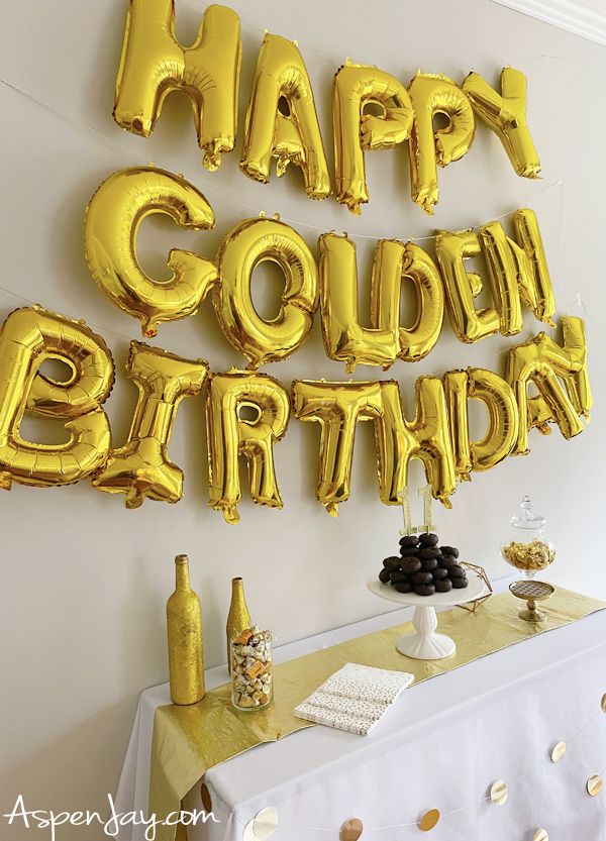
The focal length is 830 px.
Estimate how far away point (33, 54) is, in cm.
165.8
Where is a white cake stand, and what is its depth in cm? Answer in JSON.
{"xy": [427, 616], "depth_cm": 190.1}
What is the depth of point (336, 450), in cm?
196.3
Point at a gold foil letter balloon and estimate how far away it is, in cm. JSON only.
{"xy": [120, 245], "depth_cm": 165.6}
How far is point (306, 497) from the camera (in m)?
2.01
